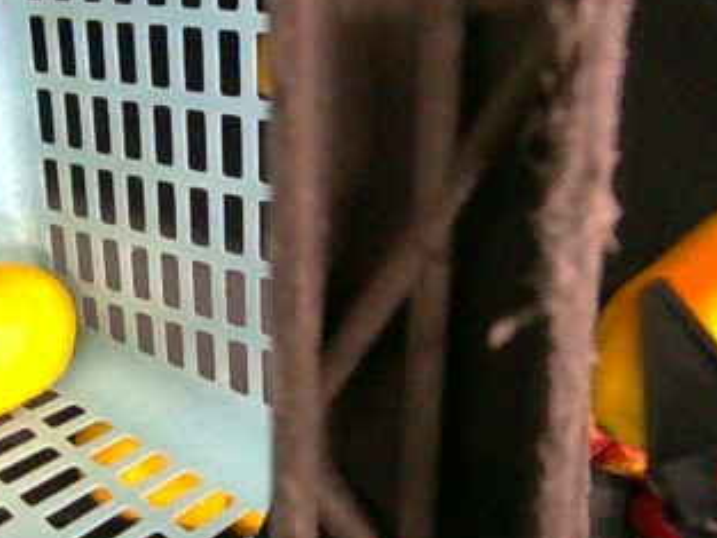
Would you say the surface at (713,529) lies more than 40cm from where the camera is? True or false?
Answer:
false
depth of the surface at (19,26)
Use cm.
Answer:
31.4cm
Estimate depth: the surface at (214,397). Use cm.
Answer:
32.0cm
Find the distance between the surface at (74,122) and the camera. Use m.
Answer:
0.315m
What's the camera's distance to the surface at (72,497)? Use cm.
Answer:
29.7cm
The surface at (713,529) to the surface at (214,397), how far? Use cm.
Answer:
16.7cm
